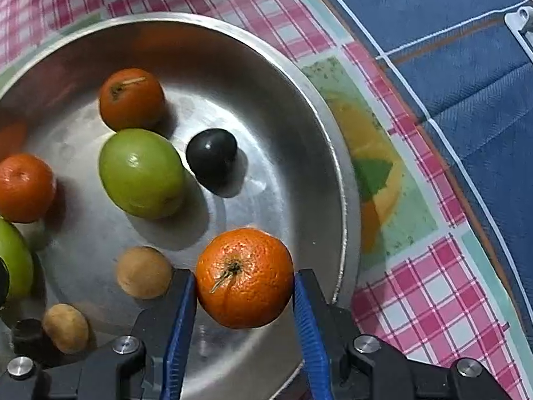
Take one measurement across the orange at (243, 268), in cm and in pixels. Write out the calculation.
Real size ≈ 3.5 cm
Edges: (238, 229), (252, 327)
Apparent size = √((252 − 238)² + (327 − 229)²) = 99 px
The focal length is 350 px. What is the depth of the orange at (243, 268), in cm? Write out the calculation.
Distance = focal length × real size / apparent size = 350 × 3.5 / 99 = 12.4 cm
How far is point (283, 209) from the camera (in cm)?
16.8
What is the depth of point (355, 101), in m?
0.181
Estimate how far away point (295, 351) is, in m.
0.131
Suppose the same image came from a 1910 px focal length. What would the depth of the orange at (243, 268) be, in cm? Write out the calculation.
Distance = focal length × real size / apparent size = 1910 × 3.5 / 99 = 67.5 cm
